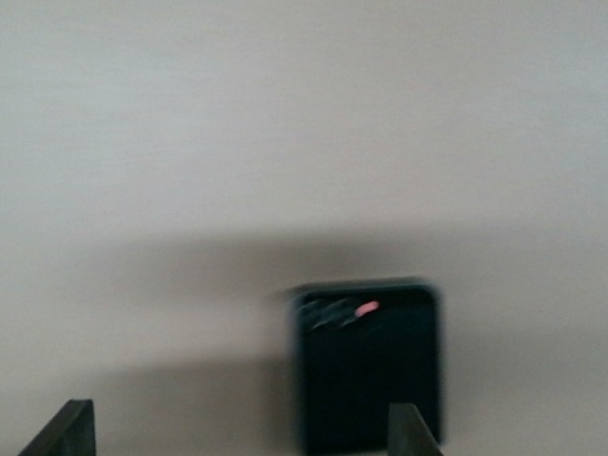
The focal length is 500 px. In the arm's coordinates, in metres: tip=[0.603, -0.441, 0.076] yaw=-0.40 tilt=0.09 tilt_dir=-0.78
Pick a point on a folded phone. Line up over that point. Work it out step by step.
Folded phone: pixel (367, 367)
Where the gripper would land: (239, 333)
Gap right in the picture ≈ 0.054 m
Gap up in the picture ≈ -0.005 m
Picture right, in the arm's axes = (cos(yaw), sin(yaw)) = (cos(-0.40), sin(-0.40)) = (0.921, -0.389)
Picture up, in the arm's axes = (-sin(yaw), cos(yaw)) = (0.389, 0.921)
Move = gap right · picture right + gap up · picture up = 0.054 · (0.921, -0.389) + (-0.005) · (0.389, 0.921) = (0.048, -0.026) m
Target = tip + move = (0.603, -0.441) + (0.048, -0.026) = (0.651, -0.467) m
Distance to move = √(0.048² + (-0.026)²) = 0.055 m
Lined up before the move (within 0.02 m)? 0.055 ≥ 0.02, so no
